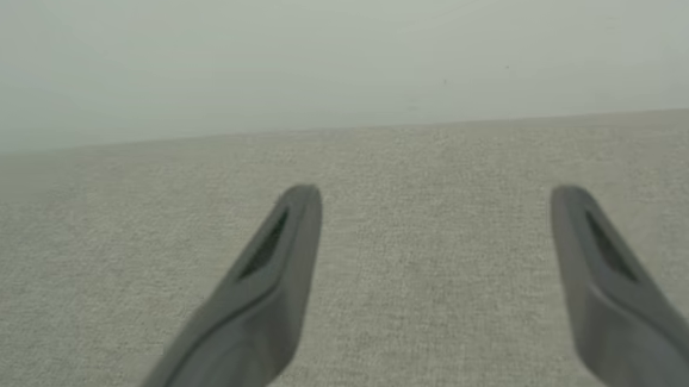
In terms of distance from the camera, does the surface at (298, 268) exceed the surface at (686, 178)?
Nope

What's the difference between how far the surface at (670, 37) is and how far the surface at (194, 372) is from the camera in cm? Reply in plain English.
Behind the surface at (194, 372), at a greater camera distance, sits the surface at (670, 37), by 45.2 cm.

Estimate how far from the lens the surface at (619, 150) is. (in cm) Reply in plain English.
The z-distance from the camera to the surface at (619, 150) is 37.3 cm.

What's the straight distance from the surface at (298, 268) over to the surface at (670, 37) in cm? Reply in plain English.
The distance separating the surface at (298, 268) and the surface at (670, 37) is roughly 56.6 cm.

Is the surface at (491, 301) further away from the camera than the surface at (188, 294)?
Nope

